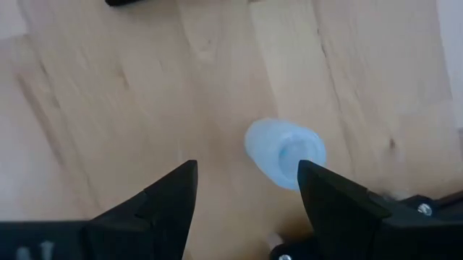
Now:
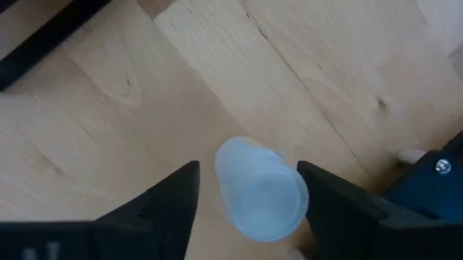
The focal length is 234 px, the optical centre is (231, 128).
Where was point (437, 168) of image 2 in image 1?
[419, 210]
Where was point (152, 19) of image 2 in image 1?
[248, 4]
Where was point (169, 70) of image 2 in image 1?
[243, 46]
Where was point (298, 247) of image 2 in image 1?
[279, 233]
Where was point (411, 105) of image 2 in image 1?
[415, 157]
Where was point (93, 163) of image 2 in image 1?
[154, 90]
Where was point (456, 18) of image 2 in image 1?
out of view
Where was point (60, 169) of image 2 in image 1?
[127, 83]
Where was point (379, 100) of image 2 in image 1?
[391, 140]
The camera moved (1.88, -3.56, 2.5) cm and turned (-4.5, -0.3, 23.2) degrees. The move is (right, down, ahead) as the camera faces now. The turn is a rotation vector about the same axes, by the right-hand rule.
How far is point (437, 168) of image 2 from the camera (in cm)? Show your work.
Same point in image 1: (419, 210)
Lens distortion: small
Without the rotation = (419, 210) rotated by (4.5, 0.3, -23.2) degrees = (432, 111)
Parallax in y = 111 − 168 = -57 px
Pixels from centre = 111 − 128 = -17 px
Depth = (focal length × move down − pixels from centre × move ahead) / parallax = (234 × (-3.56) − (-17) × 2.5) / (-57) = (-833.04 − (-42.5)) / (-57) = -790.54 / (-57) = 13.9 cm
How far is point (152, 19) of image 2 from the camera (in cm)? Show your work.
Same point in image 1: (248, 4)
Lens distortion: small
Without the rotation = (248, 4) rotated by (4.5, 0.3, -23.2) degrees = (194, -17)
Parallax in x = 194 − 152 = 42 px
Pixels from centre = 194 − 231 = -37 px
Depth = (focal length × move right − pixels from centre × move ahead) / parallax = (234 × 1.88 − (-37) × 2.5) / 42 = (439.92 − (-92.5)) / 42 = 532.42 / 42 = 12.7 cm
